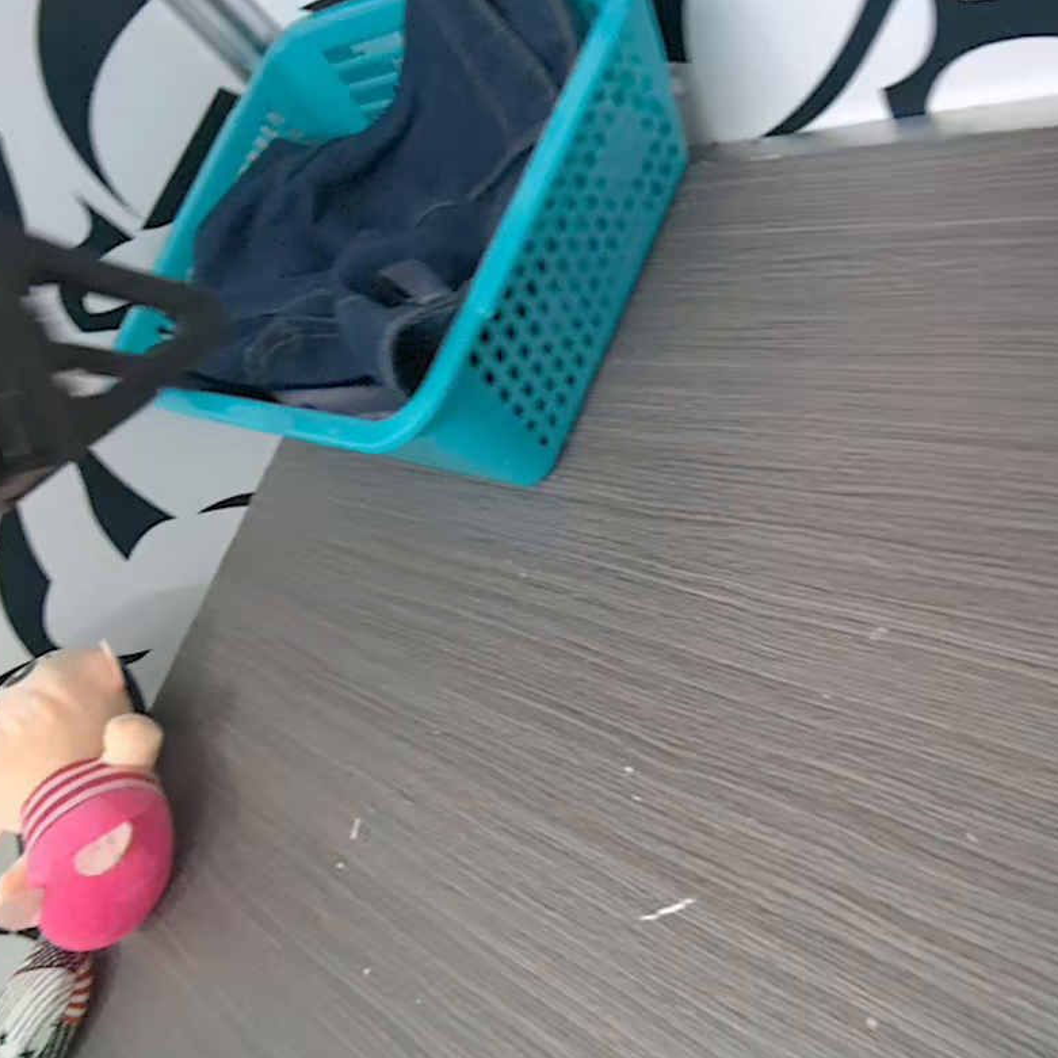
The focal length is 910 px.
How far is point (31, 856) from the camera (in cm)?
48.6
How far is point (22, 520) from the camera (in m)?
0.599
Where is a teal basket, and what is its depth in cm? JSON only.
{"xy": [489, 416], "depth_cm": 40.6}
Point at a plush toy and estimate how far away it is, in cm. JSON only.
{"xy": [56, 755], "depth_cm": 51.3}
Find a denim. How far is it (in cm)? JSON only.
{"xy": [317, 206], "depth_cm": 55.6}
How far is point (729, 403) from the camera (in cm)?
41.7
